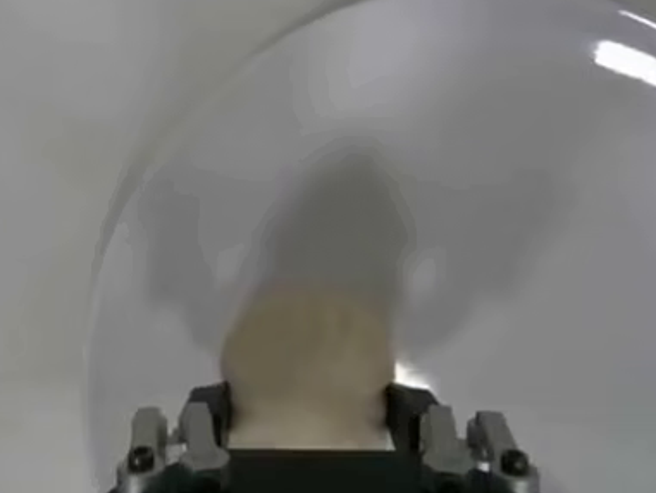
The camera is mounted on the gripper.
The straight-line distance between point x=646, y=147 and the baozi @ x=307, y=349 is 170 mm.
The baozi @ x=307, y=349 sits 189 mm from the camera.
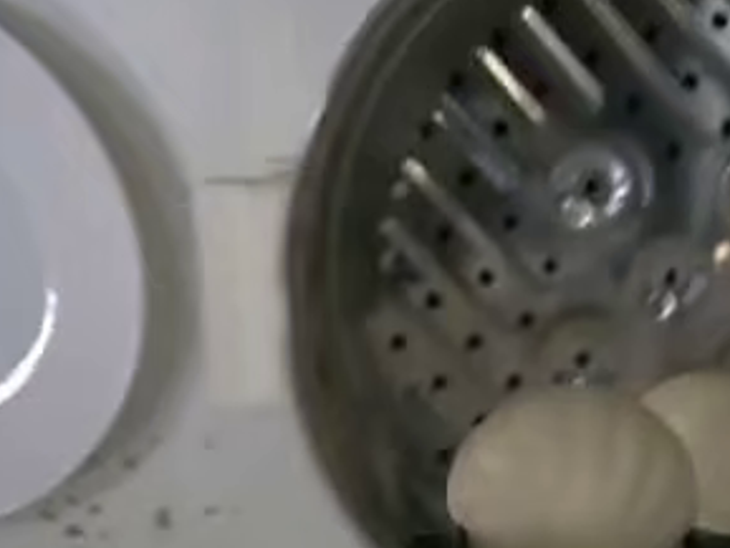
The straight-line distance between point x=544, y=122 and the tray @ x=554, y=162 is 17 mm.
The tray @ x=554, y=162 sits 337 mm from the camera.
